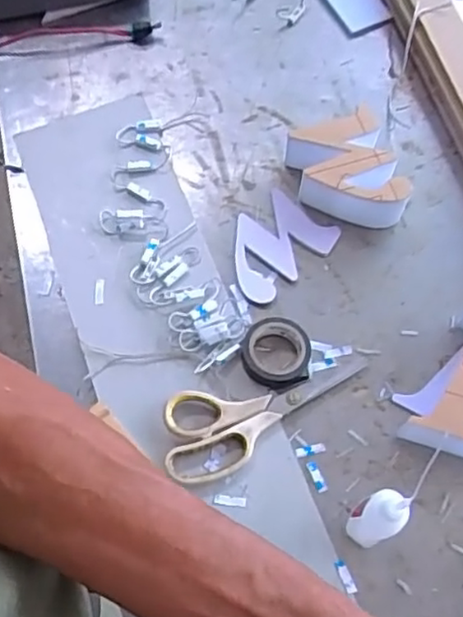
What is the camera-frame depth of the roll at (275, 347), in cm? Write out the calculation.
Edges: (276, 316), (276, 390)
Actual size across the view ≈ 6.2 cm
Apparent size = 390 - 316 = 74 px
Focal length ≈ 640 px
Distance from the camera = focal length × actual size / apparent size = 640 × 6.2 / 74 = 53.6 cm
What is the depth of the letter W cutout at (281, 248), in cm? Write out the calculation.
Edges: (248, 300), (335, 226)
Actual size across the view ≈ 10.6 cm
Apparent size = √((335 - 248)² + (300 - 226)²) = 114 px
Distance from the camera = focal length × actual size / apparent size = 640 × 10.6 / 114 = 59.5 cm
